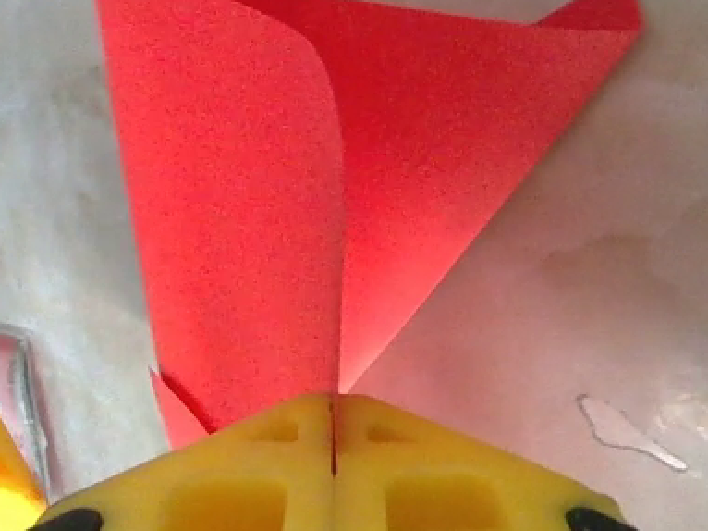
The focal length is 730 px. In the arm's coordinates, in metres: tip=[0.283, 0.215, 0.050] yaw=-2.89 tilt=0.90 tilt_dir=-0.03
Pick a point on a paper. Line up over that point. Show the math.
Paper: at (320, 145)
Going straight down, the gripper lands at: (524, 335)
Gap right in the image ≈ -0.021 m
Gap up in the image ≈ 0.032 m
Image right, in the arm's axes = (cos(yaw), sin(yaw)) = (cos(-2.89), sin(-2.89)) = (-0.969, -0.249)
Image up, in the arm's axes = (-sin(yaw), cos(yaw)) = (0.249, -0.969)
Move = gap right · image right + gap up · image up = -0.021 · (-0.969, -0.249) + 0.032 · (0.249, -0.969) = (0.028, -0.026) m
Goal = tip + move = (0.283, 0.215) + (0.028, -0.026) = (0.311, 0.189) m
Distance to move = √(0.028² + (-0.026)²) = 0.038 m
Lined up already (within 0.02 m)? 0.038 ≥ 0.02, so no
